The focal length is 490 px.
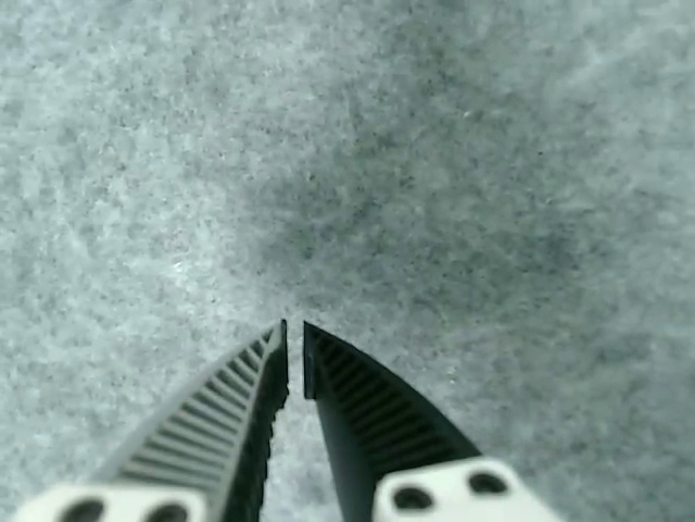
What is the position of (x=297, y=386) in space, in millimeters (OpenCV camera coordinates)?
(-14, 36, 140)

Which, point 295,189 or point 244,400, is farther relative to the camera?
point 295,189

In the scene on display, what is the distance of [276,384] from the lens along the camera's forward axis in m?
0.104

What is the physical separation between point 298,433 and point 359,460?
0.065 m

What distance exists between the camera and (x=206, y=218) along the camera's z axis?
137 millimetres

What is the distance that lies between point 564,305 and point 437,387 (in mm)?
40

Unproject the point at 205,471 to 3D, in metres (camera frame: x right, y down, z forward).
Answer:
(-0.022, 0.033, 0.077)

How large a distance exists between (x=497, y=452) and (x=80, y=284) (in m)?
0.128

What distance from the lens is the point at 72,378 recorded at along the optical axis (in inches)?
5.80

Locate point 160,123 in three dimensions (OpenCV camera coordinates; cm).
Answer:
(-5.1, -3.8, 13.5)

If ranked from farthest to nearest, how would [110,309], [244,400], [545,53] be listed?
[110,309]
[545,53]
[244,400]

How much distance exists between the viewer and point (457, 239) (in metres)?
0.130

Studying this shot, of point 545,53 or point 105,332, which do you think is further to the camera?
point 105,332

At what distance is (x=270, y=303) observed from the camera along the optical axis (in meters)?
0.138

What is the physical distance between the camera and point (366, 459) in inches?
3.15

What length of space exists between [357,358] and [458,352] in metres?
0.043

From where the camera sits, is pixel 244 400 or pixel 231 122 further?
pixel 231 122

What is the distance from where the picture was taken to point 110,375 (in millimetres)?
146

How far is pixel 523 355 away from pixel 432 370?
0.024m

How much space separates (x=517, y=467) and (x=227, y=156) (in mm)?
116

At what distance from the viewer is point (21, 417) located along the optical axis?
151mm

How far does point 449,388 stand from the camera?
0.442ft

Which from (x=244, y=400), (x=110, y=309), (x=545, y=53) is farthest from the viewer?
(x=110, y=309)
